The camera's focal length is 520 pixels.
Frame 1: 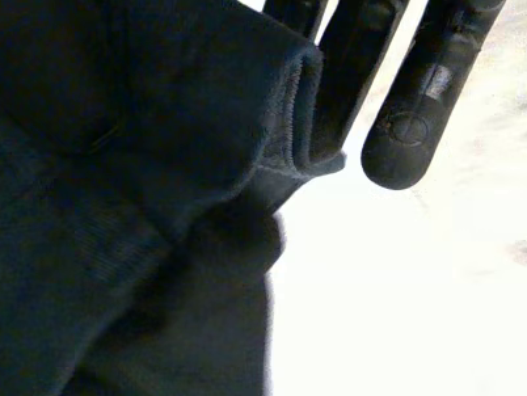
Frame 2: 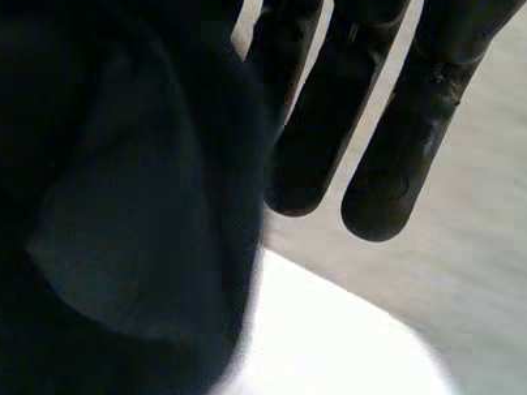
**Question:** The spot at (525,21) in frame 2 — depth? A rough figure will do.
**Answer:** It's roughly 44 cm from the lens.

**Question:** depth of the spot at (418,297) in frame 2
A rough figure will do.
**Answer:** The depth is 49 cm.

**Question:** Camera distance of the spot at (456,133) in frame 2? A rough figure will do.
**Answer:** 46 cm, roughly.

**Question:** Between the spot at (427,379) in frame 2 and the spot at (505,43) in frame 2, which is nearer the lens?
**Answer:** The spot at (427,379) in frame 2 is nearer the lens.

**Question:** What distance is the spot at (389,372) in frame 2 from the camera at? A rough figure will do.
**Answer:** Close to 35 cm.

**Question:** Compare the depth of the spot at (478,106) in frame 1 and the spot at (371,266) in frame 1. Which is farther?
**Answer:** The spot at (478,106) in frame 1 lies farther out.

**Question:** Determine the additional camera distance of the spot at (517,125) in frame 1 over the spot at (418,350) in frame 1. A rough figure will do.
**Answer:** Roughly 14 cm farther from the camera.

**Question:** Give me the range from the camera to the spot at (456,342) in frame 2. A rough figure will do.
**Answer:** Approximately 50 cm.

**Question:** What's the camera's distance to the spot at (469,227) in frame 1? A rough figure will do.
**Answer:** Depth: 53 cm.

